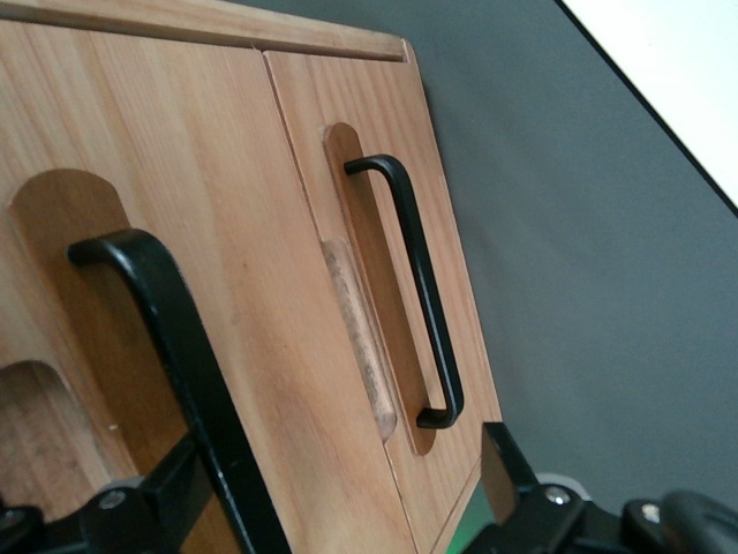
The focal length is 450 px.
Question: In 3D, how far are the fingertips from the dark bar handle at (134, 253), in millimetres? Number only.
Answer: 89

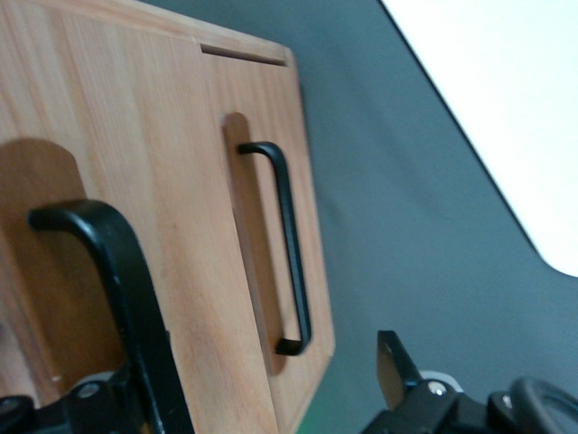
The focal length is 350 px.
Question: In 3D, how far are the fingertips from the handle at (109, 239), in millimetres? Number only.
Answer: 84

